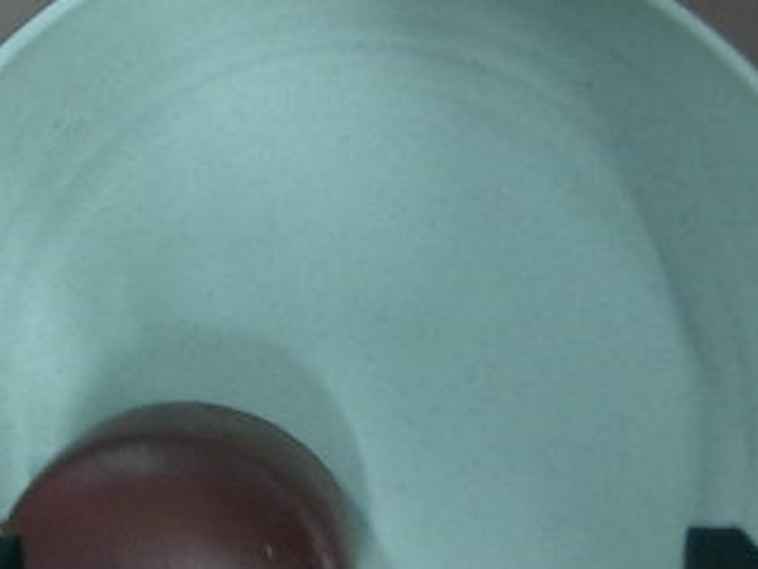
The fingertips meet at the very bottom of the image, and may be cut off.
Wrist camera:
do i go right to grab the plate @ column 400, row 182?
yes
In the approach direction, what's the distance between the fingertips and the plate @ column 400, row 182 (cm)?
7.8 cm
